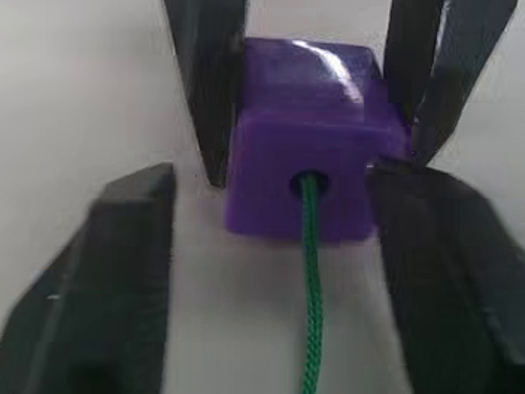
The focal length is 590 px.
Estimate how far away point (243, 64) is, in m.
0.108
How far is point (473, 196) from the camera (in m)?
0.077
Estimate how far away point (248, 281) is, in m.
0.112
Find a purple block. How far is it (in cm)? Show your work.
Position in the image: (318, 112)
Endpoints: (233, 134), (408, 150)
Span in pixels = √((408 − 233)² + (150 − 134)²) = 176 px
Real span ≈ 3.0 cm
Distance = focal length × real span / span in pixels = 590 × 3.0 / 176 = 10.1 cm
